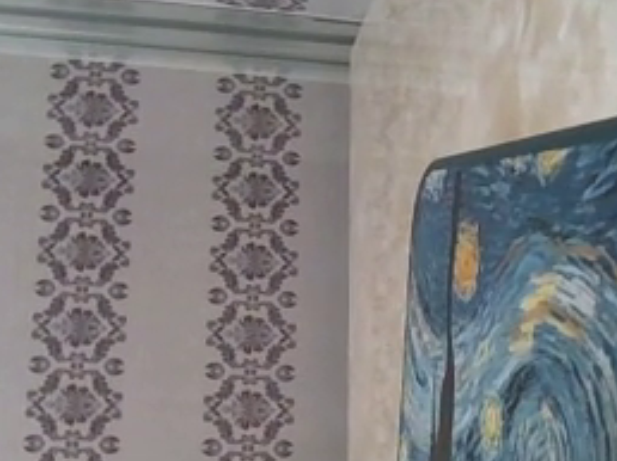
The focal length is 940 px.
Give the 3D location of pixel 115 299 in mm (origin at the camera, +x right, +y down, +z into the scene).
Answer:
(-150, 55, 744)

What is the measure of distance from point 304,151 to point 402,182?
26.0 centimetres

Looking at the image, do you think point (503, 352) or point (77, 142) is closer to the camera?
point (503, 352)

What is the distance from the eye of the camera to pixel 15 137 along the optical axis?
0.77m

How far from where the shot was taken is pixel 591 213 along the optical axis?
10.8cm

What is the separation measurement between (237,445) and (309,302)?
128 mm

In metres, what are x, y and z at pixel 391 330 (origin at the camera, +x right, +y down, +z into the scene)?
(0.049, 0.059, 0.549)

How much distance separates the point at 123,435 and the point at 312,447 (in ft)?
0.48

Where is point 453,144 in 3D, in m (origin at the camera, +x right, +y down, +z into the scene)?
(0.068, -0.039, 0.443)

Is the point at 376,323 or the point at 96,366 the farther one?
the point at 96,366

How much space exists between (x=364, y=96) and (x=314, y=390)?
232 mm

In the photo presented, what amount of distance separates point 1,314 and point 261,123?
259 millimetres

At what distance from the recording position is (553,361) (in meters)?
0.11

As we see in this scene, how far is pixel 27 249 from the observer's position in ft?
2.45

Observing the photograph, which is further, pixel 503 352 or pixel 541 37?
pixel 541 37

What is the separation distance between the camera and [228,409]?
73.2 cm

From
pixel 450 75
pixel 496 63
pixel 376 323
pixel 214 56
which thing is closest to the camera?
pixel 496 63

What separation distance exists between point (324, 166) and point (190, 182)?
0.365 ft

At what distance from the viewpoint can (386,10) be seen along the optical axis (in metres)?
0.63

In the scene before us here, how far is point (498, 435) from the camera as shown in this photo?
12.8 centimetres

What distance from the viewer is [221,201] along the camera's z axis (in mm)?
777

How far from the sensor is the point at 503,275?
0.433 feet

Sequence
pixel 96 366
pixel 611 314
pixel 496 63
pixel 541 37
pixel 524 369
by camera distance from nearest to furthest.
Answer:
pixel 611 314 → pixel 524 369 → pixel 541 37 → pixel 496 63 → pixel 96 366
